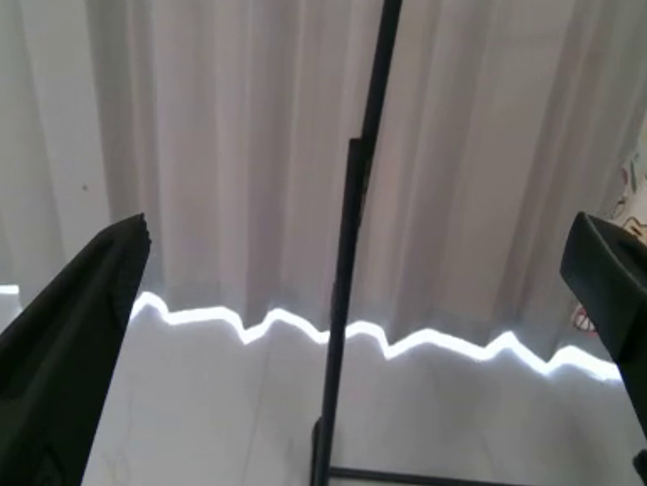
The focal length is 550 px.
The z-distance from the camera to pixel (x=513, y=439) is 1.260 meters.
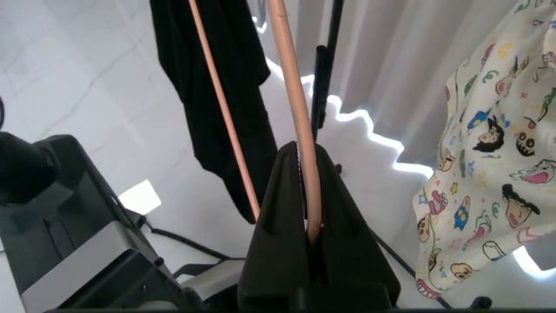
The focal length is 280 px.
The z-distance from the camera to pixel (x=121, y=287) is 0.361 meters.
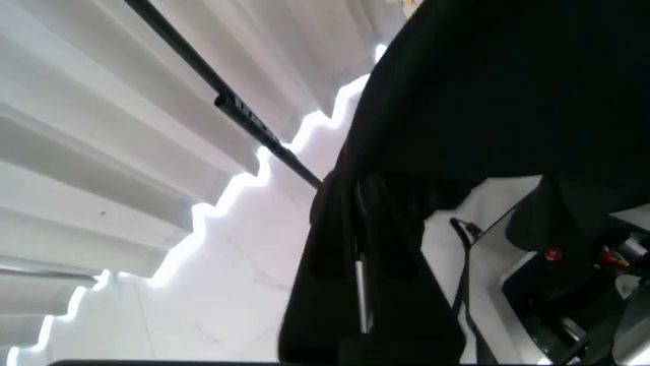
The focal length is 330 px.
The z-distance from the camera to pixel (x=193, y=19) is 0.913 meters.
